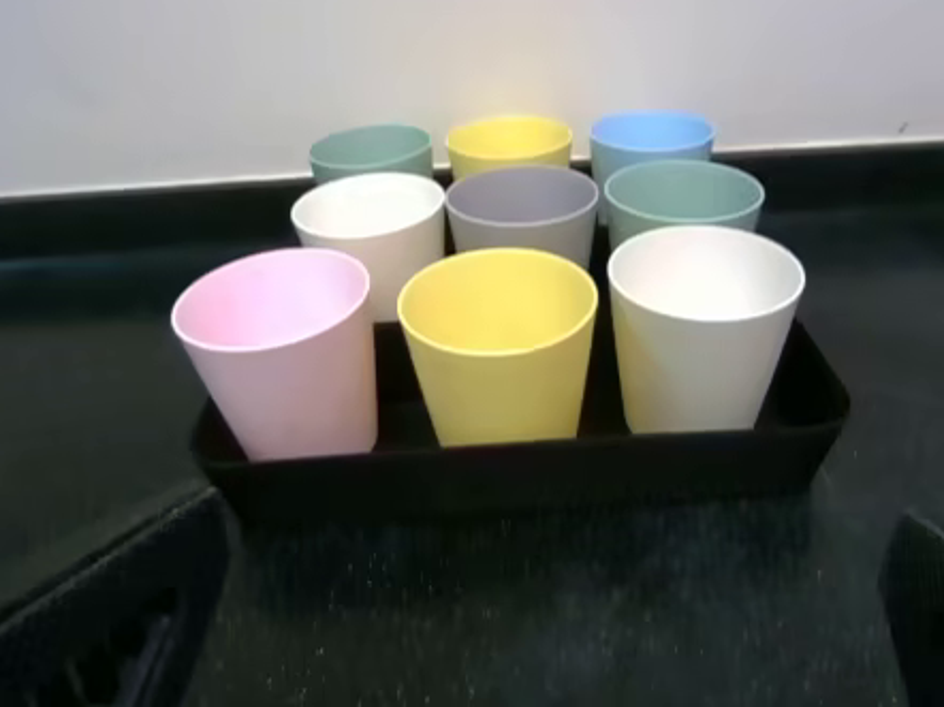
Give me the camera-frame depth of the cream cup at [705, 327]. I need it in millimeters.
245 millimeters.
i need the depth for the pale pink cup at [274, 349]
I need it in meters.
0.244 meters.
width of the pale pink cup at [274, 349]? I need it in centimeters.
7.1 centimeters.
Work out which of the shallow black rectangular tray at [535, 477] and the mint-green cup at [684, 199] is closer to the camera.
The shallow black rectangular tray.
